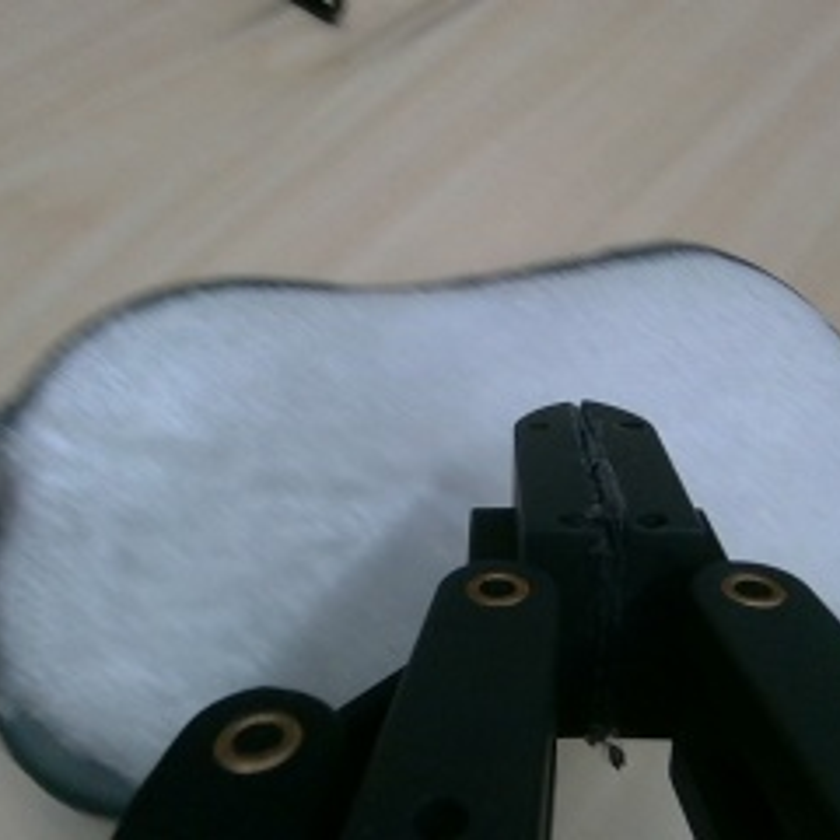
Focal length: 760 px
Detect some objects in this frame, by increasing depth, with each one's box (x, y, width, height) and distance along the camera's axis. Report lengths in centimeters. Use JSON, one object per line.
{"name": "black plastic part", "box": [116, 690, 230, 150], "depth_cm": 6.2}
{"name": "black plastic part", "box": [343, 564, 213, 276], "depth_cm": 6.5}

